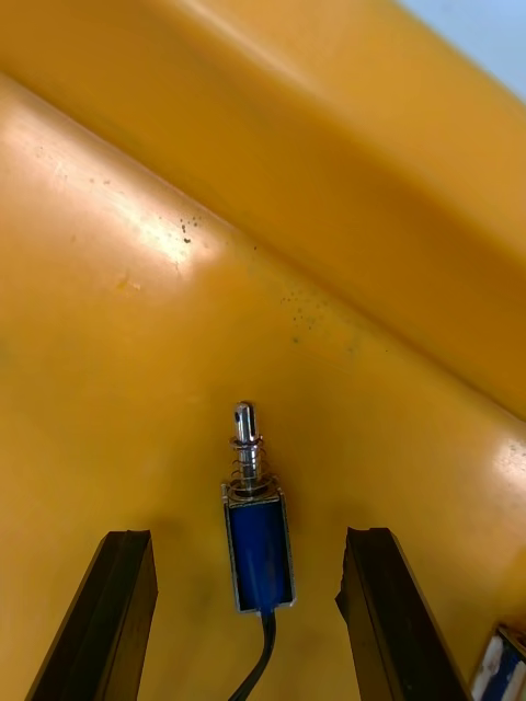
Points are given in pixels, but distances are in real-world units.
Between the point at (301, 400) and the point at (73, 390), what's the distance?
59 millimetres

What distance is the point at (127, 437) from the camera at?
112 millimetres

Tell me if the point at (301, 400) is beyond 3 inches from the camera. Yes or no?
yes

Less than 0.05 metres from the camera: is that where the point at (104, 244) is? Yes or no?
no

